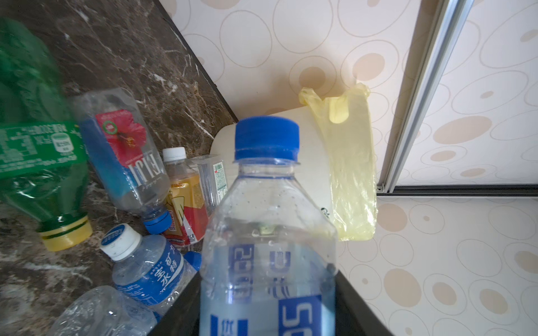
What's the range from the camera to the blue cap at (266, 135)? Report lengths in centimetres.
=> ~8.0 cm.
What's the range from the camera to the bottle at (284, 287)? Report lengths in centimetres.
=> ~6.3 cm.
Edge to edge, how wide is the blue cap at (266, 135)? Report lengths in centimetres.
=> ~1.7 cm.
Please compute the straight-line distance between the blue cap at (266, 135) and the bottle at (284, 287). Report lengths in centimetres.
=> ~5.4 cm.
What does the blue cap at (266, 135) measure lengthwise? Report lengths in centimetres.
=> ~2.9 cm.
